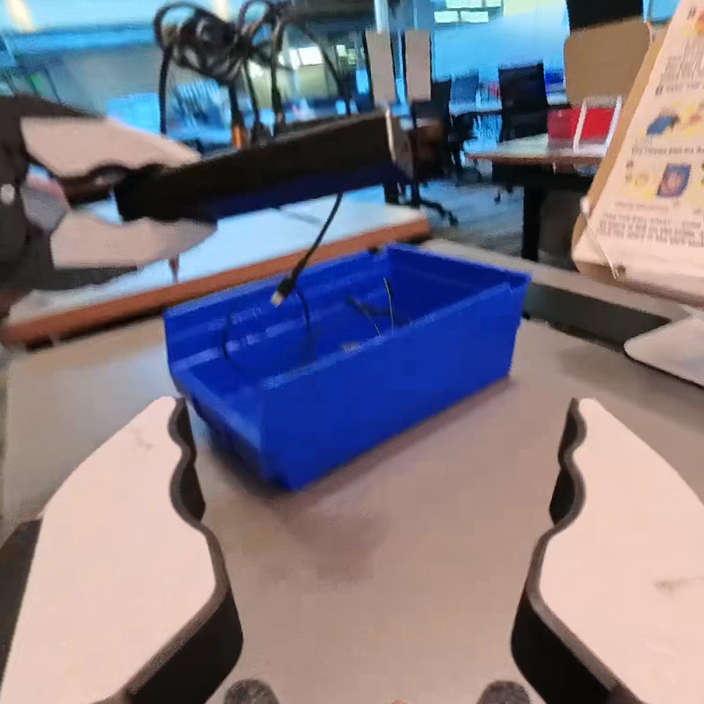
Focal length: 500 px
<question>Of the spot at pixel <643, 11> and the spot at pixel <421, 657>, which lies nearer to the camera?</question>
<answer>The spot at pixel <421, 657>.</answer>
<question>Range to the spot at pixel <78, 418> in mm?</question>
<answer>544 mm.</answer>
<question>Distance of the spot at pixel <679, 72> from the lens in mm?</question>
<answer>442 mm.</answer>
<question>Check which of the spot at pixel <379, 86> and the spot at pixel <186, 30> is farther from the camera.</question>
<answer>The spot at pixel <379, 86>.</answer>
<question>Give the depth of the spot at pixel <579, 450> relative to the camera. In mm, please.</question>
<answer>97 mm.</answer>
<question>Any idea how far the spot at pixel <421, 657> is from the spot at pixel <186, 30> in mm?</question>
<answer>353 mm.</answer>
